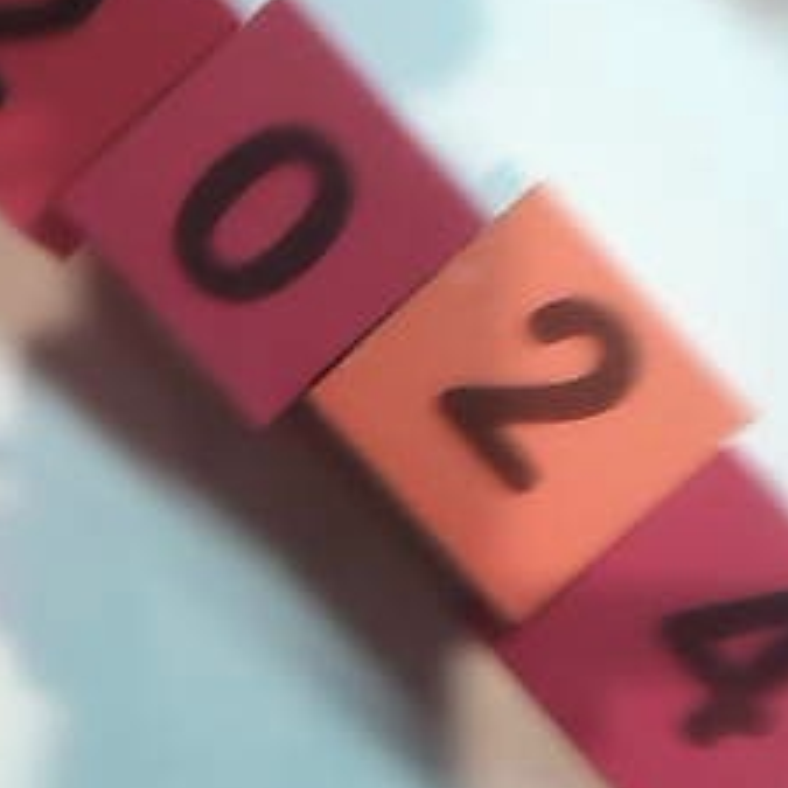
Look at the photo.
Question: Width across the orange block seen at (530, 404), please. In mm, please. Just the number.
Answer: 50

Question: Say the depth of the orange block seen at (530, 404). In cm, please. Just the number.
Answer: 25.2

